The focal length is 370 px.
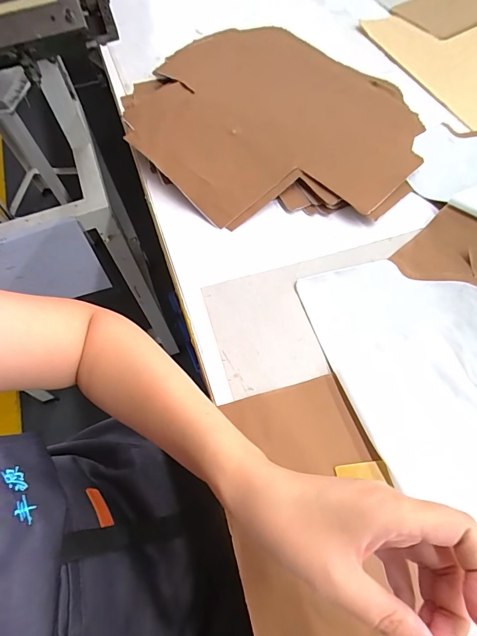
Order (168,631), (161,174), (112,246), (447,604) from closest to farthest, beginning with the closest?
1. (447,604)
2. (168,631)
3. (161,174)
4. (112,246)

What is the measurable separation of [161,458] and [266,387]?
207 millimetres

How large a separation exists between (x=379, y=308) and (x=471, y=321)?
87 mm

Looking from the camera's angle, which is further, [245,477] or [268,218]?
[268,218]

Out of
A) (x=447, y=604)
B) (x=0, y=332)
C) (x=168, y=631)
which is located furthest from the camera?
(x=168, y=631)

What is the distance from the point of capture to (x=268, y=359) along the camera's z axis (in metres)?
0.361

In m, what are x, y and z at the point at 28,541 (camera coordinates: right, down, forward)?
(-0.133, 0.141, 0.234)

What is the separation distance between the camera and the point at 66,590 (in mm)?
314

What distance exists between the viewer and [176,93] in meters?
0.530

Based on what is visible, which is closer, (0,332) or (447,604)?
(447,604)

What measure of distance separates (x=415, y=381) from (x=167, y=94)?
49.7cm

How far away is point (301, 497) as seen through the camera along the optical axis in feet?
0.682

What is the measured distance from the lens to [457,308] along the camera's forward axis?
37.2 centimetres

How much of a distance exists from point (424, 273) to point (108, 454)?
428 mm

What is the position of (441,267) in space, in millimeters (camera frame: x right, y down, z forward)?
(217, -54, 395)

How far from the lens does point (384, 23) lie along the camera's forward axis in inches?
25.56

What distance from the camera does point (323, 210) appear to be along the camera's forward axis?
451mm

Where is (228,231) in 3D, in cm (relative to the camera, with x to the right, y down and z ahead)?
(-1.2, -10.4, 44.3)

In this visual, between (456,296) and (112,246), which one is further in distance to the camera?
(112,246)

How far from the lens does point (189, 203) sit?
46.2 centimetres

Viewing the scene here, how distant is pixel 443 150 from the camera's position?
0.483 meters

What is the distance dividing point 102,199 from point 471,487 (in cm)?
63.5

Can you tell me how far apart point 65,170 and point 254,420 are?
1311mm
